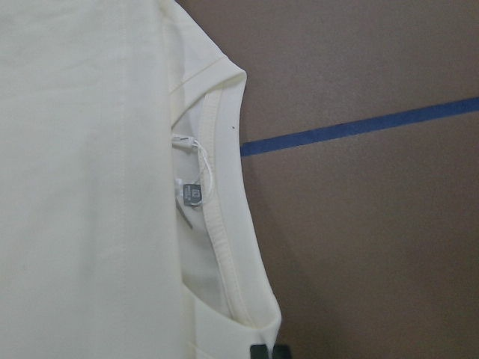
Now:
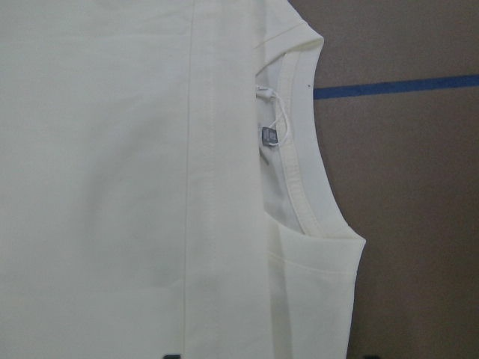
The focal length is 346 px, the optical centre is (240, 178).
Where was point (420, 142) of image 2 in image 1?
[387, 193]
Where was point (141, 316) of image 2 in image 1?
out of view
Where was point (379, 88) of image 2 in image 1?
[334, 133]
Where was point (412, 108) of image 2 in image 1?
[373, 152]
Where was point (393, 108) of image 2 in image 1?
[351, 156]
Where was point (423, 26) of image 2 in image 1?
[376, 54]
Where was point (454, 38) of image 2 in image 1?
[412, 64]
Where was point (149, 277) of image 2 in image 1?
out of view
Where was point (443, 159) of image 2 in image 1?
[415, 212]
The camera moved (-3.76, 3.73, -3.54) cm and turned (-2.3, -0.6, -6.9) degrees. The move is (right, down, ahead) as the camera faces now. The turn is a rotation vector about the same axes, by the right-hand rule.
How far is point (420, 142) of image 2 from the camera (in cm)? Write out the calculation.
Same point in image 1: (387, 193)
Lens distortion: small
Corrected for the turn = (387, 193) rotated by (2.3, 0.6, 6.9) degrees = (389, 197)
Parallax in y = 197 − 142 = 55 px
Pixels from centre = 197 − 178 = 19 px
Depth = (focal length × move down − pixels from centre × move ahead) ÷ parallax = (346 × 3.73 − 19 × (-3.54)) ÷ 55 = (1290.58 − (-67.26)) ÷ 55 = 1357.84 ÷ 55 = 24.7 cm
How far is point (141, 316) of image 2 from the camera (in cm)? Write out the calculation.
Same point in image 1: out of view, so can't triangulate
Estimated depth ≈ 21.5 cm
